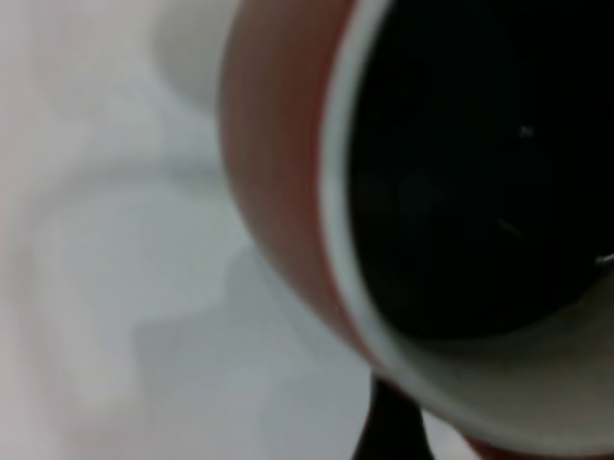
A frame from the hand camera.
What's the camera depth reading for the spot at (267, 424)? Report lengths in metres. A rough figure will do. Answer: 0.19 m
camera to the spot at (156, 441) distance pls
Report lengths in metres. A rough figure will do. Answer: 0.18 m
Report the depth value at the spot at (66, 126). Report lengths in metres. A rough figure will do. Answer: 0.15 m
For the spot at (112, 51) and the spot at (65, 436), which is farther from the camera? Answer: the spot at (65, 436)
